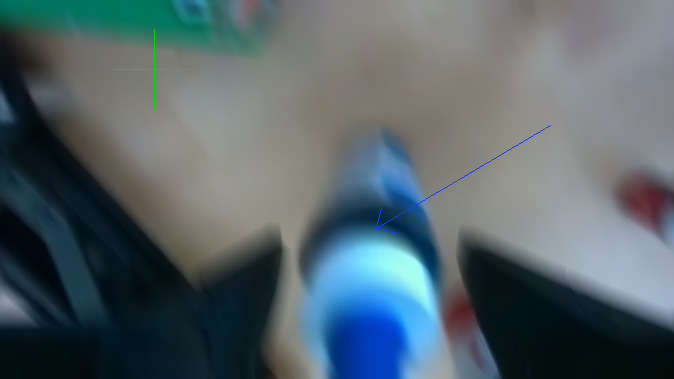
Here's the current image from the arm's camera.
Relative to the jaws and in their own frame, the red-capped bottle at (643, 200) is 11.1 cm to the right, 0.7 cm up and 2.9 cm forward.
